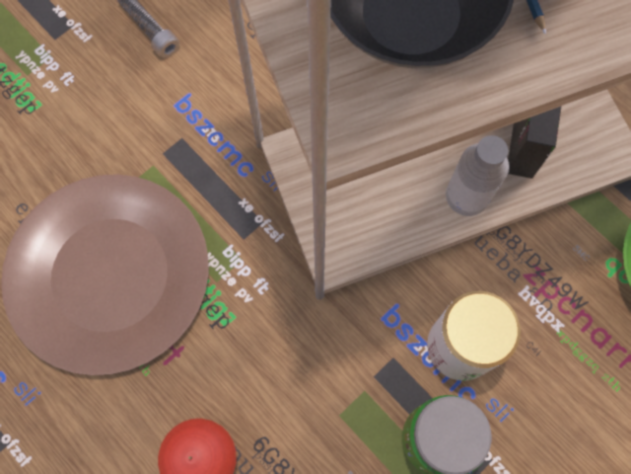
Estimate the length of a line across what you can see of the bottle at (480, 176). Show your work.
Real size ~ 4.6 cm
Edge pixels: (457, 165), (499, 185)
Size in the image = sqrt((499 - 457)**2 + (185 - 165)**2) = 47 px
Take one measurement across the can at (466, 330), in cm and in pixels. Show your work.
Real size ~ 7.1 cm
Edge pixels: (445, 309), (500, 364)
Size in the image = sqrt((500 - 445)**2 + (364 - 309)**2) = 78 px
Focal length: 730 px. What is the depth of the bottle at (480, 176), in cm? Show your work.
Depth = focal length * real size / size in the image = 730 * 4.6 / 47 = 71.4 cm
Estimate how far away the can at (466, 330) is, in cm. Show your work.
Depth = focal length * real size / size in the image = 730 * 7.1 / 78 = 66.4 cm
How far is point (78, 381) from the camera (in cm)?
78.9
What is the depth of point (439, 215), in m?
0.825
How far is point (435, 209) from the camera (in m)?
0.827
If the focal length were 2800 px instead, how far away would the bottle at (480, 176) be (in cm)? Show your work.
Depth = focal length * real size / size in the image = 2800 * 4.6 / 47 = 274.0 cm
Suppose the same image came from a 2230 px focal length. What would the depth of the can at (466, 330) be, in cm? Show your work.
Depth = focal length * real size / size in the image = 2230 * 7.1 / 78 = 203.0 cm
